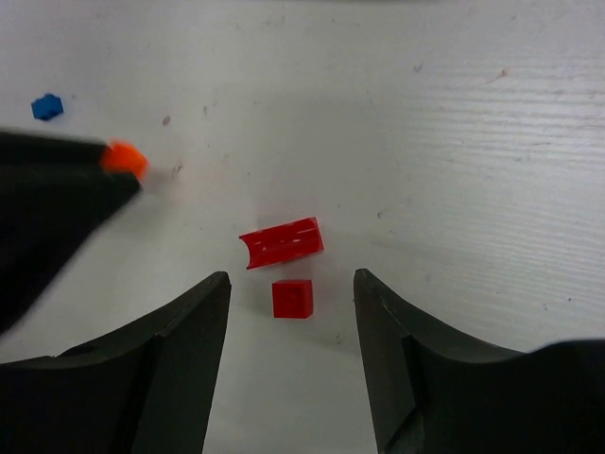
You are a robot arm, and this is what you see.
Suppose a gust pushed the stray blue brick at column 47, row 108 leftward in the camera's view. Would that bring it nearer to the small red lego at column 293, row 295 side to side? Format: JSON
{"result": "no"}
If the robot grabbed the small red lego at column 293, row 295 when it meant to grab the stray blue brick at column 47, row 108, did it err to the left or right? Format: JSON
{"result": "right"}
